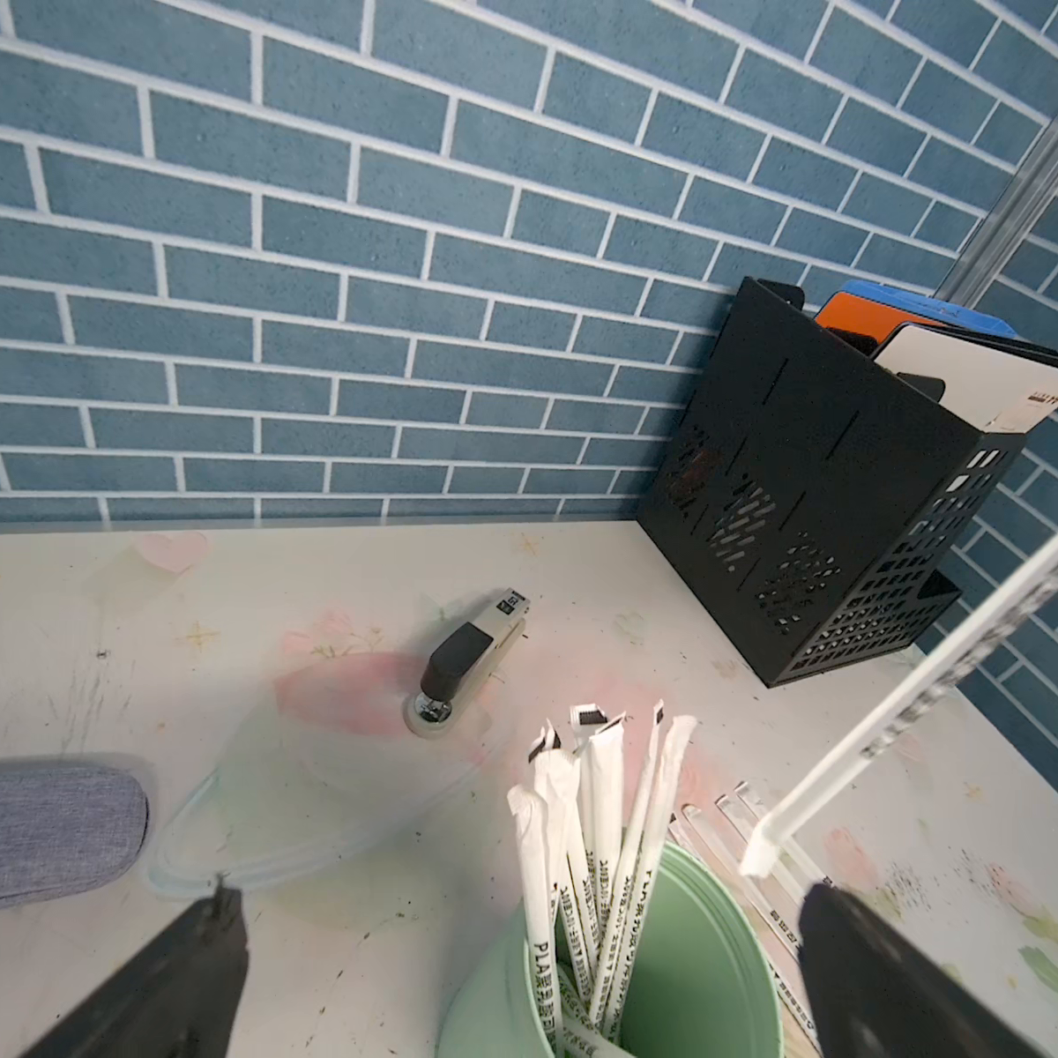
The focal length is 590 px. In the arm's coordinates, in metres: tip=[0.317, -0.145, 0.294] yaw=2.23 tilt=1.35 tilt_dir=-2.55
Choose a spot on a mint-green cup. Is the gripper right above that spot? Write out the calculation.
Mint-green cup: pixel (700, 989)
Spot straight below the gripper: below the picture
Gap right in the picture ≈ 0.123 m
Gap up in the picture ≈ 0.040 m
Picture right, in the arm's axes = (cos(yaw), sin(yaw)) = (cos(2.23), sin(2.23)) = (-0.612, 0.790)
Picture up, in the arm's axes = (-sin(yaw), cos(yaw)) = (-0.790, -0.612)
Move = gap right × picture right + gap up × picture up = 0.123 × (-0.612, 0.790) + 0.040 × (-0.790, -0.612) = (-0.107, 0.073) m
Target = tip + move = (0.317, -0.145) + (-0.107, 0.073) = (0.210, -0.072) m
Distance to move = √((-0.107)² + 0.073²) = 0.130 m
Lined up (within 0.02 m)? 0.130 ≥ 0.02, so no
